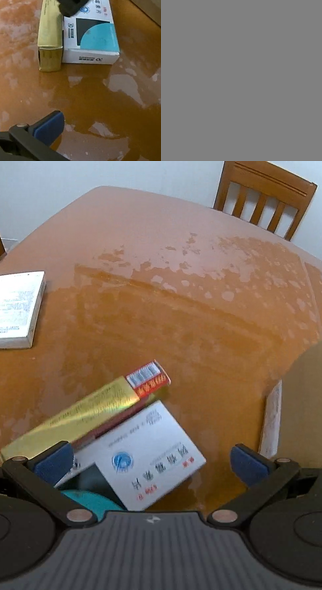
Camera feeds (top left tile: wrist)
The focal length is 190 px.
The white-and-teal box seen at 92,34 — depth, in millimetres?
207

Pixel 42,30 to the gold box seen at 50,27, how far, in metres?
0.010

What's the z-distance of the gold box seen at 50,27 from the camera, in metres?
0.186

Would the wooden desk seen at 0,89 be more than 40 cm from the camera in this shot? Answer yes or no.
no

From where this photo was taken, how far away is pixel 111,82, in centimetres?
21.2

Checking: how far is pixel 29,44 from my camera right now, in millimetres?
220

